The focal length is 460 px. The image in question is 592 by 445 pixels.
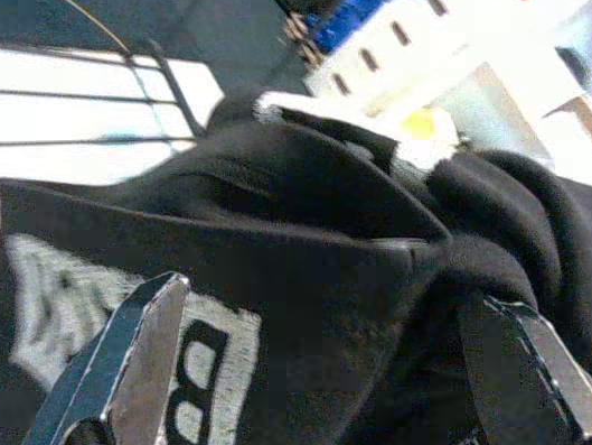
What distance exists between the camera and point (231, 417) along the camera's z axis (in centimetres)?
14.0

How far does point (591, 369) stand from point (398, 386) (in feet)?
0.135

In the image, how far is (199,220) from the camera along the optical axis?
12.5cm

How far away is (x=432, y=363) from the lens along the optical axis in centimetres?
10.2

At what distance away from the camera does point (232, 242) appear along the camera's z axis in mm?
114

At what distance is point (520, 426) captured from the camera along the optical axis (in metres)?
0.076

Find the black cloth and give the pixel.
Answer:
(354, 251)

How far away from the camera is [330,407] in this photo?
105 mm

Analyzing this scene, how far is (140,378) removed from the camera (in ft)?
0.249

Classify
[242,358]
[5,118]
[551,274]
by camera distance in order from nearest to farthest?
[551,274] < [242,358] < [5,118]

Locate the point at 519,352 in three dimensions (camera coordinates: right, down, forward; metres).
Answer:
(0.039, 0.023, 0.079)

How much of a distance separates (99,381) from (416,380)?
0.227 feet

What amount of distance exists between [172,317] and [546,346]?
72 mm

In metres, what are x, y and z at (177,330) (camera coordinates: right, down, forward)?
(-0.026, 0.024, 0.099)

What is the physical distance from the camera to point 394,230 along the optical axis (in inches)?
4.26

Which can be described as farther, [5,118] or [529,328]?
[5,118]

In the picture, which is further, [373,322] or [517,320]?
[373,322]
